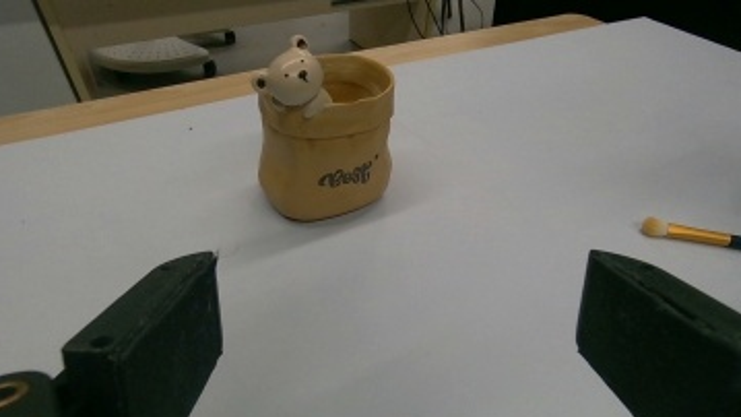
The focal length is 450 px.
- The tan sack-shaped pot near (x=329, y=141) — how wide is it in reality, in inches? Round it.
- About 3 in, judging by the image.
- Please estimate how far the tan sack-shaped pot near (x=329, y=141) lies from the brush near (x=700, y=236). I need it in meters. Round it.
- My estimate is 0.23 m.
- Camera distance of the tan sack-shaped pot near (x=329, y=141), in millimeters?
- I'd say 246 mm.
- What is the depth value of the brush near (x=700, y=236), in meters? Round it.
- 0.27 m.
